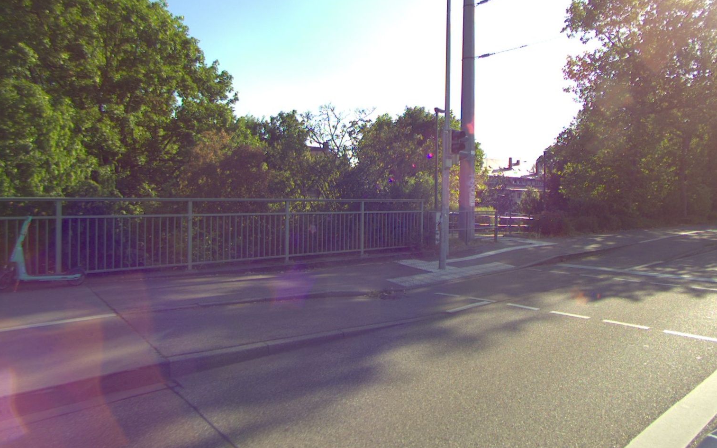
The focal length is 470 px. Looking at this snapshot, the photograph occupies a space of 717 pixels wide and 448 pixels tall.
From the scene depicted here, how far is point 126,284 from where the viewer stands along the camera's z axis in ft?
23.7

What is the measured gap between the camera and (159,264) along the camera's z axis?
835cm

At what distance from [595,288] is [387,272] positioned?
3.90m

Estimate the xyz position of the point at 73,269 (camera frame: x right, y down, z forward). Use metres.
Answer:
(-4.34, 0.67, 7.07)

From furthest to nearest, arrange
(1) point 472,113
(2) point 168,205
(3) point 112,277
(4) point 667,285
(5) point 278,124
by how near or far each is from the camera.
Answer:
(5) point 278,124
(1) point 472,113
(2) point 168,205
(4) point 667,285
(3) point 112,277

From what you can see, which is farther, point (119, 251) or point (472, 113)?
point (472, 113)

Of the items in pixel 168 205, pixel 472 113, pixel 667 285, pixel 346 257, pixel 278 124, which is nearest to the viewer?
pixel 667 285

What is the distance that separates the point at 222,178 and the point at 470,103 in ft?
27.9

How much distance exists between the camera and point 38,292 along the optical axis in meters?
6.51

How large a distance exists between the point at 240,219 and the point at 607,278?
7.81m

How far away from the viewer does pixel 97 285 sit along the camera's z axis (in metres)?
7.04

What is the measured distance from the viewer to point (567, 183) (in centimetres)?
2502

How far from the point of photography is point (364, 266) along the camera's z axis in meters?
10.4

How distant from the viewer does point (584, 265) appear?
1136 cm

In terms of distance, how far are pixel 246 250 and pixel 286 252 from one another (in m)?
0.89

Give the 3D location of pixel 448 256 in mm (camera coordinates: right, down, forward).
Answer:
(2308, 810, 12237)

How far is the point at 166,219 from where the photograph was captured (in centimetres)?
926

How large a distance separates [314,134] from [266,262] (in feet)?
13.6

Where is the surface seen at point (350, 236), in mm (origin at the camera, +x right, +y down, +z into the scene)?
(-218, 302, 12148)

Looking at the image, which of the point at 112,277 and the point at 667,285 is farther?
the point at 667,285

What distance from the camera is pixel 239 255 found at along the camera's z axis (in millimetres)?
10848

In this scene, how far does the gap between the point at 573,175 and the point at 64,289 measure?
23829 millimetres

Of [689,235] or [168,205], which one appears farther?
[689,235]
